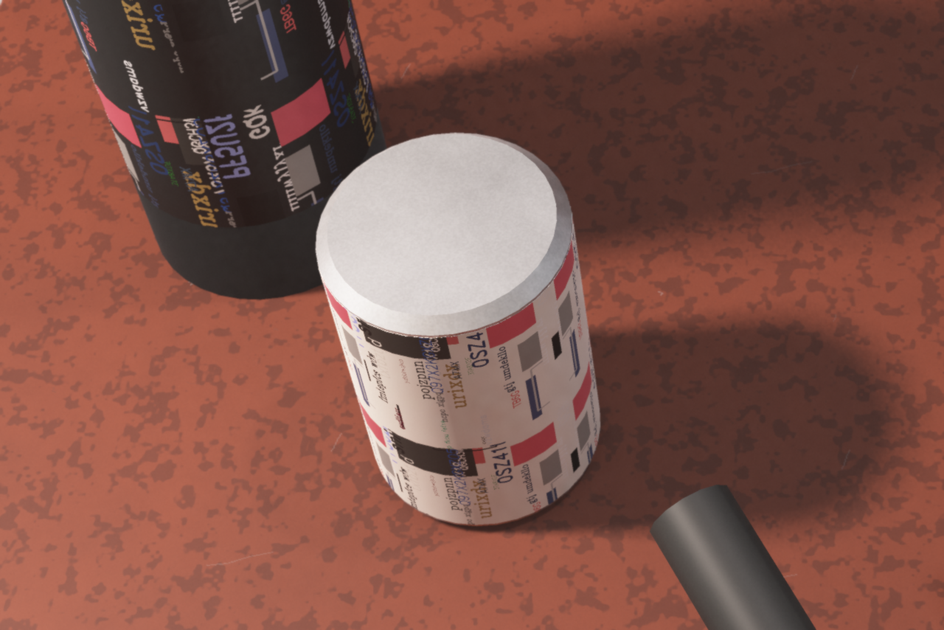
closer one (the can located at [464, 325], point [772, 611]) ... Point [772, 611]
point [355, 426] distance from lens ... 0.706 metres
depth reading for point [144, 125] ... 0.679 metres
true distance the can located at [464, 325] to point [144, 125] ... 0.149 metres
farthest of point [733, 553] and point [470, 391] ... Point [470, 391]
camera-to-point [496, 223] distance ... 0.607 metres
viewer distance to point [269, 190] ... 0.698 metres
